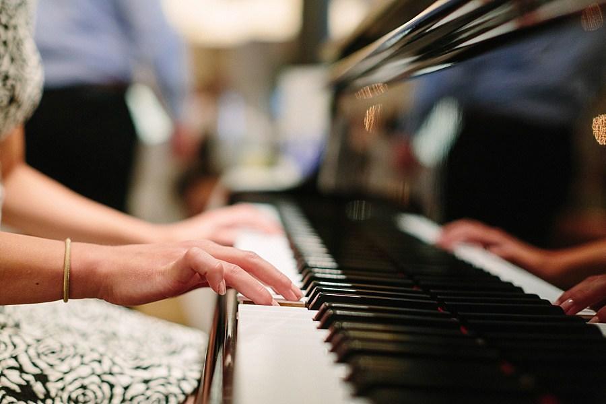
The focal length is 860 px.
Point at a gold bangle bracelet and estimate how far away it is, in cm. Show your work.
Pixel: (66, 270)
Endpoints: (65, 302), (68, 238)
Apparent size = √((68 − 65)² + (302 − 238)²) = 64 px
Real size ≈ 5.5 cm
Distance = focal length × real size / apparent size = 860 × 5.5 / 64 = 73.9 cm
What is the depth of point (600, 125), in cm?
73.7
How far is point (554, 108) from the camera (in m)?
0.811
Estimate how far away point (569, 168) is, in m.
0.785
